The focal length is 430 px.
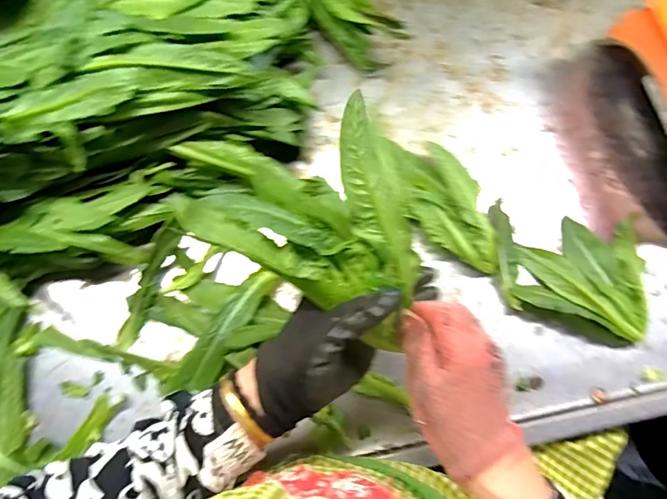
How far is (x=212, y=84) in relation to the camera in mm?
420

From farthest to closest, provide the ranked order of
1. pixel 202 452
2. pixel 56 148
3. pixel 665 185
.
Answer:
pixel 665 185, pixel 56 148, pixel 202 452

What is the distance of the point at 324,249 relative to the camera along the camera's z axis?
0.314 meters

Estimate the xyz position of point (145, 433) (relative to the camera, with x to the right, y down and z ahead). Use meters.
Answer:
(-0.133, 0.130, 0.302)

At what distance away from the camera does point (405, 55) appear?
578 millimetres

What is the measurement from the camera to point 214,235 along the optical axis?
29.0 cm

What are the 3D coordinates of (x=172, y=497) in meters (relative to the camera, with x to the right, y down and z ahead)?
(-0.112, 0.172, 0.296)

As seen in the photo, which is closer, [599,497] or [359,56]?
[599,497]

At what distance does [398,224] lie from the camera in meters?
0.340

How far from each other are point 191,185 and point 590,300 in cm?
44.8

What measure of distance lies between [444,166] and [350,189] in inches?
9.42

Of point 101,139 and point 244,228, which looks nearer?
point 244,228

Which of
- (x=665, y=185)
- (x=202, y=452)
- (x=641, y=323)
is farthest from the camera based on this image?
(x=665, y=185)

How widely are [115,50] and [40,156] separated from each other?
4.81 inches

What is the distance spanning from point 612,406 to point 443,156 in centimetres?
32.6

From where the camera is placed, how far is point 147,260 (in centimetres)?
48.2

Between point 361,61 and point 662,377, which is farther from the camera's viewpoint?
point 361,61

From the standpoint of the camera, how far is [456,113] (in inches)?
21.58

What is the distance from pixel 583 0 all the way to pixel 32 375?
83.8 centimetres

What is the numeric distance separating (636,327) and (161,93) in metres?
0.540

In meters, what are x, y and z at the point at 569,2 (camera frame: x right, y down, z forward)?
(0.324, -0.339, 0.593)

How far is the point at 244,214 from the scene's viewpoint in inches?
11.92

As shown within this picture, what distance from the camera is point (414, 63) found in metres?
0.569
